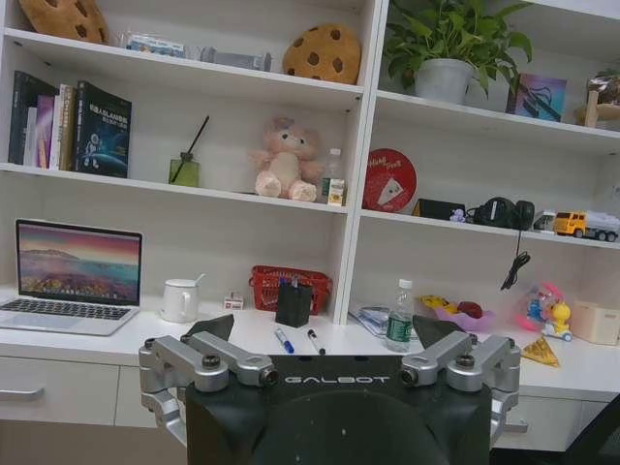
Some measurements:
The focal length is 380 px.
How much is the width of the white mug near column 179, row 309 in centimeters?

8.0

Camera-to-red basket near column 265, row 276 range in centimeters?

110.9

